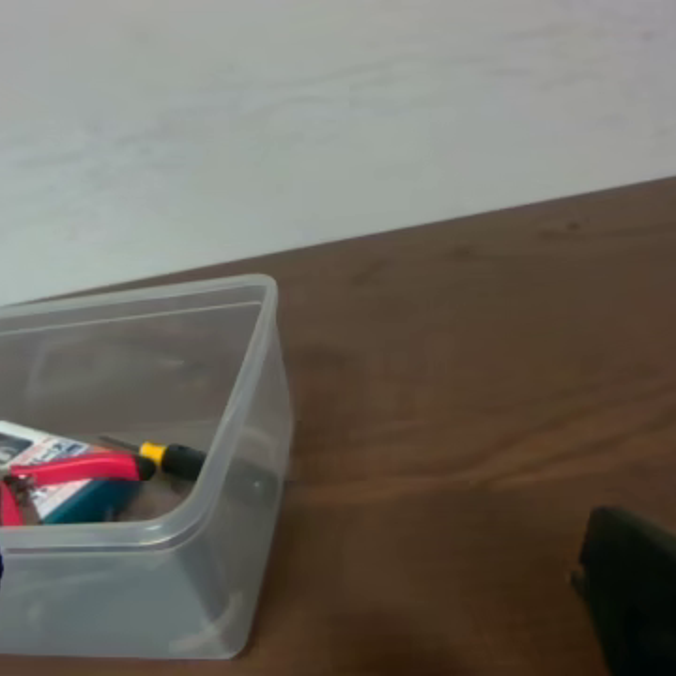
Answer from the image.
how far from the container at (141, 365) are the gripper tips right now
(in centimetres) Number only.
32.1

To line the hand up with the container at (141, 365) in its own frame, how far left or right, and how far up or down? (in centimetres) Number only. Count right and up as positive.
(-9.5, -11.3)

